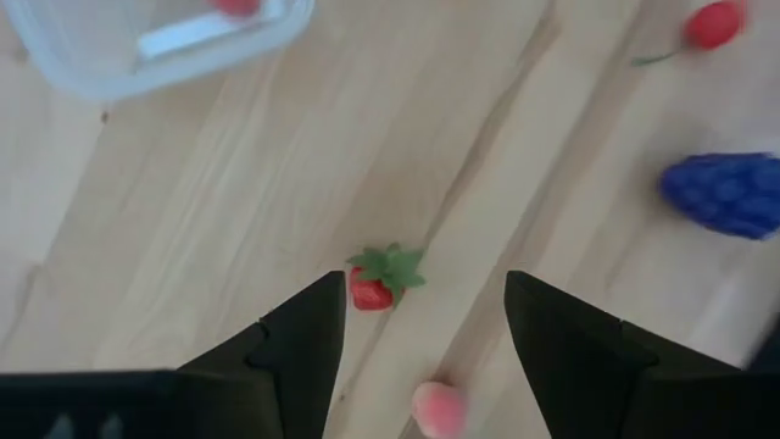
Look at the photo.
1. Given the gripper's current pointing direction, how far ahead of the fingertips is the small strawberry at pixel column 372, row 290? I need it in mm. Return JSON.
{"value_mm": 95}
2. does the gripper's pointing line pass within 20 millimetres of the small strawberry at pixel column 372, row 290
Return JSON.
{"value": false}
